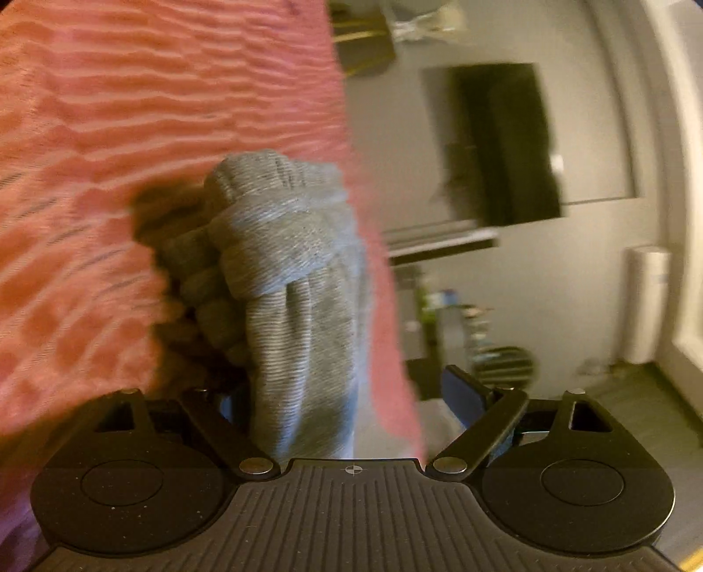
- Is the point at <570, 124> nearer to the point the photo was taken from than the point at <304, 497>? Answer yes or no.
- no
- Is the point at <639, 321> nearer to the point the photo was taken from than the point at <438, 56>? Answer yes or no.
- no
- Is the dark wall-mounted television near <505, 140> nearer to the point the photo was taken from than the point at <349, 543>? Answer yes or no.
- no
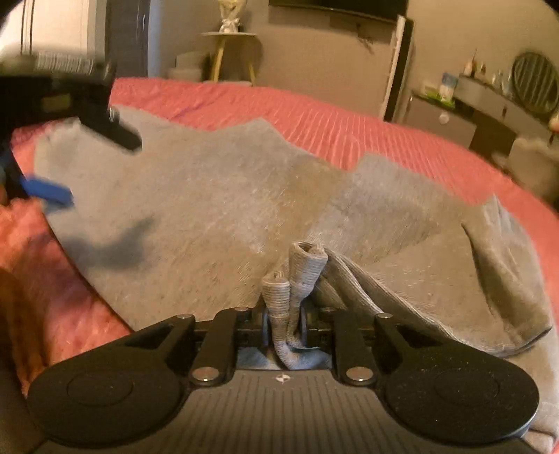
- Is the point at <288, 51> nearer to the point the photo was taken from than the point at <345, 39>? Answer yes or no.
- no
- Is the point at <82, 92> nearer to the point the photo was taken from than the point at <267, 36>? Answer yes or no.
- yes
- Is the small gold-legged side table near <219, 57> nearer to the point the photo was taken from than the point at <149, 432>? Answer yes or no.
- no
